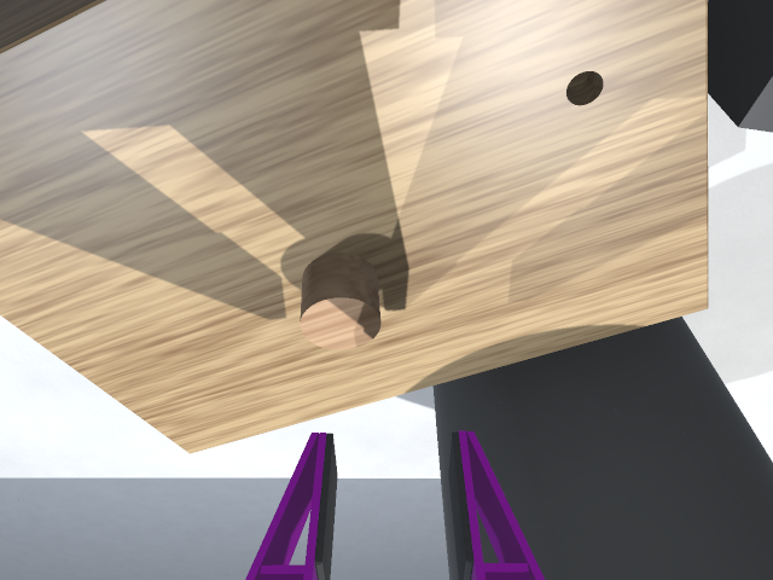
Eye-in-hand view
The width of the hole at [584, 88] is 0.7 centimetres.
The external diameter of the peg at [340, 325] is 1.7 centimetres.
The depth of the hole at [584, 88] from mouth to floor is 0.7 centimetres.
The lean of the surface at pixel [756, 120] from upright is 90°.
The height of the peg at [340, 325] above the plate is 1.4 centimetres.
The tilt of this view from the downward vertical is 46°.
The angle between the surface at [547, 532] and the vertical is 2°.
